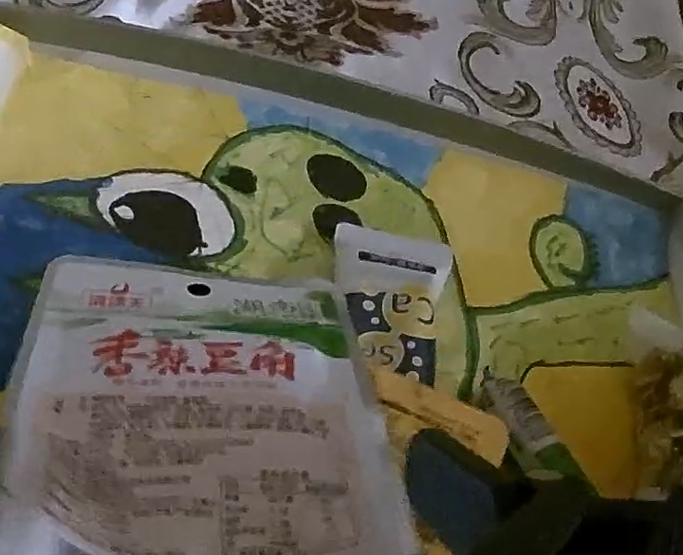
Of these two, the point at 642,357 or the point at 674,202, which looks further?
the point at 674,202

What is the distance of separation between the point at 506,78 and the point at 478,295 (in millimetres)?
173

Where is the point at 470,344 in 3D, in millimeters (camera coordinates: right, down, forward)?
(48, 25, 256)

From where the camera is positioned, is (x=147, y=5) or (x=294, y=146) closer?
(x=294, y=146)

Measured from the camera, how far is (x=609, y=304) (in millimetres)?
299

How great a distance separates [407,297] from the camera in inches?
9.63

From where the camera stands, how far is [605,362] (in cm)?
27.4

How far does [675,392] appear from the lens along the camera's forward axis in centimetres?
24.1

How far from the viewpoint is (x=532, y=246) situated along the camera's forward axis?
0.303 metres

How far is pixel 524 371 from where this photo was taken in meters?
0.257

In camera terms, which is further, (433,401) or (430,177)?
(430,177)

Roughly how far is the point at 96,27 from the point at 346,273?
144 millimetres

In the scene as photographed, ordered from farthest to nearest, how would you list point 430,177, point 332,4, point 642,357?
1. point 332,4
2. point 430,177
3. point 642,357

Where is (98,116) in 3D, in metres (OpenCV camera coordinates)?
(-0.093, -0.063, 0.257)

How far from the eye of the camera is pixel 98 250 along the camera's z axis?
224 millimetres

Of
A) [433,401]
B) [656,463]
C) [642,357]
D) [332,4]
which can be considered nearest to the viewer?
[433,401]

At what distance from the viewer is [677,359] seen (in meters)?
0.254

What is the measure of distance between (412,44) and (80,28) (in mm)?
198

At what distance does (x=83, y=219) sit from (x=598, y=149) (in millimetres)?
285

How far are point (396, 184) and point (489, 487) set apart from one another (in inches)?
7.62

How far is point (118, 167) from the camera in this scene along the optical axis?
0.820 feet

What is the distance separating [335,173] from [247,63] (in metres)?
0.059

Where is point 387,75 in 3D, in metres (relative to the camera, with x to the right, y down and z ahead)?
(0.026, -0.105, 0.360)
